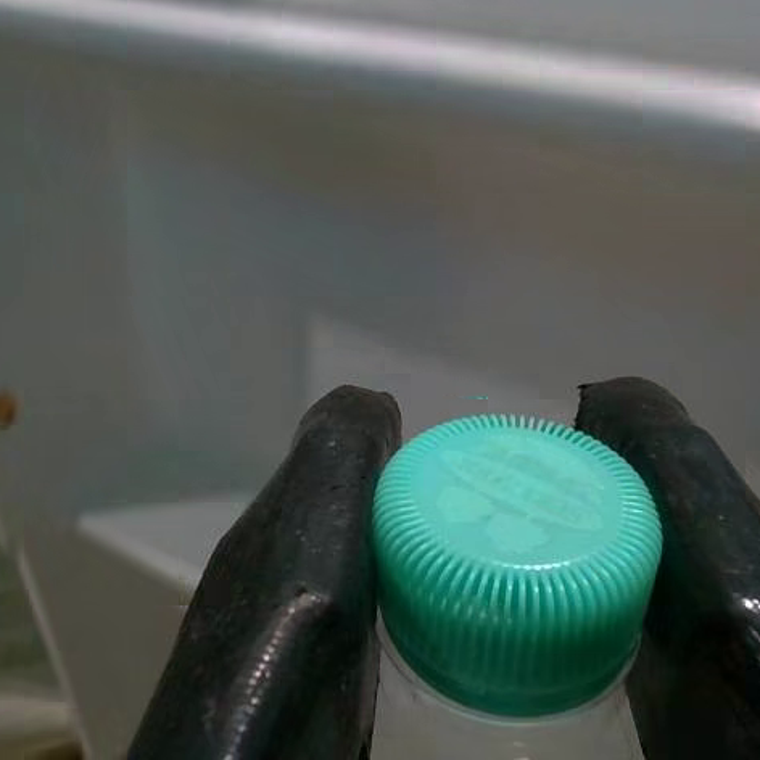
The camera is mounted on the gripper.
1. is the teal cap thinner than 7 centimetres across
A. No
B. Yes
B
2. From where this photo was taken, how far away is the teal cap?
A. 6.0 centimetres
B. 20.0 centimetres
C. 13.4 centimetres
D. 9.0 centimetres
A
